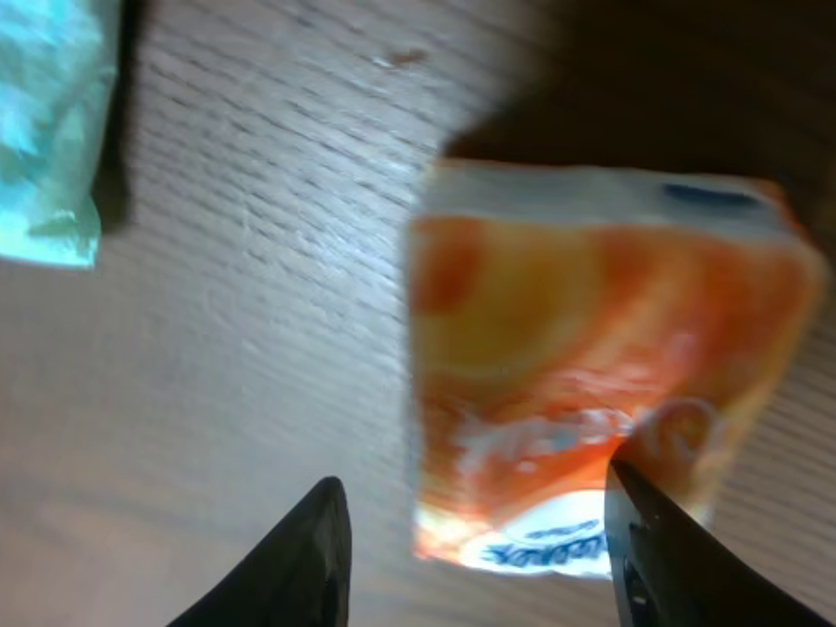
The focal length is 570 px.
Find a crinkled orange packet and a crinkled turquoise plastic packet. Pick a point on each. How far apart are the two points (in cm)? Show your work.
Crinkled orange packet: at (617, 286), depth ≈ 7.5 cm
Crinkled turquoise plastic packet: at (9, 58), depth ≈ 7.1 cm
Difference across the image ≈ 8.3 cm
Depth difference = 7.5 − 7.1 = 0.4 cm
Straight-line distance = √(difference across the image² + depth difference²) = √(8.3² + 0.4²) = 8.3 cm
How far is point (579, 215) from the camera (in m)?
0.076
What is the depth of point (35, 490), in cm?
17.6
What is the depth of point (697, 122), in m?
0.082
